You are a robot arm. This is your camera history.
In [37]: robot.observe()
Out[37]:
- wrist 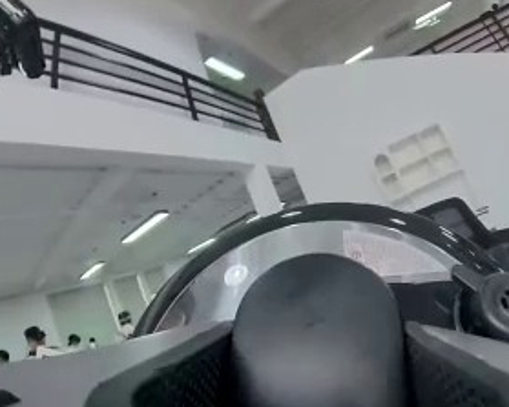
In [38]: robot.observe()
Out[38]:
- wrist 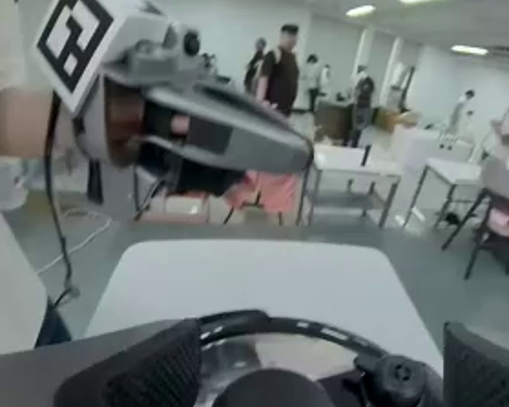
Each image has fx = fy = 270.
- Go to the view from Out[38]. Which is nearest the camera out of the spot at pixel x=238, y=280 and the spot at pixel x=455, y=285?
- the spot at pixel x=238, y=280
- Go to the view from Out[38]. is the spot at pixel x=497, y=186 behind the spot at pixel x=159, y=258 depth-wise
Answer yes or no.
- yes
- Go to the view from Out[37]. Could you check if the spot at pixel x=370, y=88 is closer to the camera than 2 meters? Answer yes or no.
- no
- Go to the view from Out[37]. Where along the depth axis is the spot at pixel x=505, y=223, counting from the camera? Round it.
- 2.6 meters
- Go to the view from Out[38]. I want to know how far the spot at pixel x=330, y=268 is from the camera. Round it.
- 0.6 meters
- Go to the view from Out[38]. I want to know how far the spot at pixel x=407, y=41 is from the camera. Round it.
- 4.6 meters
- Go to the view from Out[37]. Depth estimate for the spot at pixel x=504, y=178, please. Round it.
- 2.6 meters
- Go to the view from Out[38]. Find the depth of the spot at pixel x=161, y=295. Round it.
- 0.5 meters
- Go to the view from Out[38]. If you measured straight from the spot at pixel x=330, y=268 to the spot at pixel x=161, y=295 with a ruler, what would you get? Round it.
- 0.4 meters
